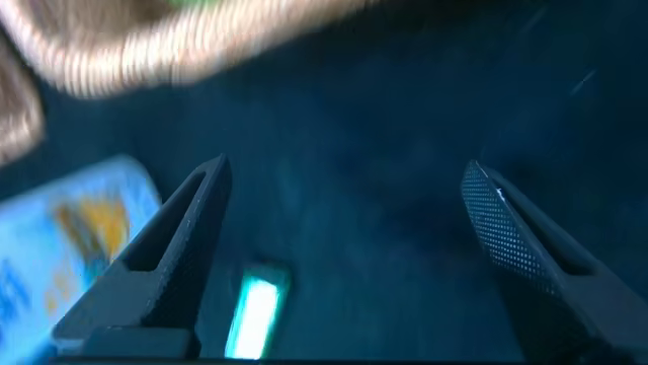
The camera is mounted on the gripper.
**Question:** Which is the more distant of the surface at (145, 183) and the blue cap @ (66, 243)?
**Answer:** the surface at (145, 183)

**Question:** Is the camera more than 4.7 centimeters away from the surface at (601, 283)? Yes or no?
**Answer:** yes

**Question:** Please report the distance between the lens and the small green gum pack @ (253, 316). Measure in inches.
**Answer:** approximately 8.7 inches

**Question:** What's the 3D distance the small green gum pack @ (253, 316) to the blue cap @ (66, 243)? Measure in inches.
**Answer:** approximately 4.7 inches

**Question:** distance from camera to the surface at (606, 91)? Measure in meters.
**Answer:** approximately 0.155 meters

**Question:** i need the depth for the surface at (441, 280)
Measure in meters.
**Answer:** approximately 0.213 meters

